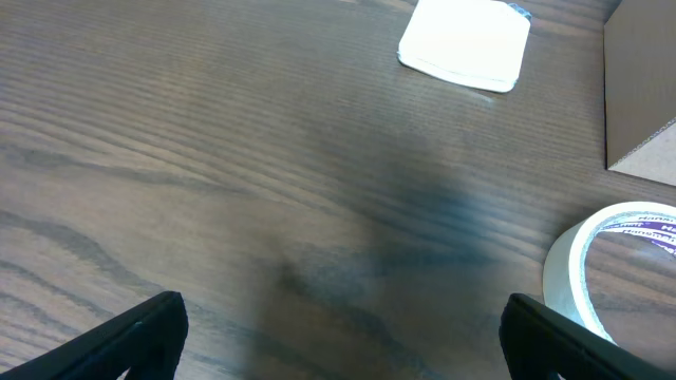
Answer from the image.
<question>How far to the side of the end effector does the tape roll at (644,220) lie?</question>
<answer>15.3 cm to the right, approximately.</answer>
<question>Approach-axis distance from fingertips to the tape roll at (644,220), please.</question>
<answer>The tape roll at (644,220) is 7.6 cm ahead.</answer>
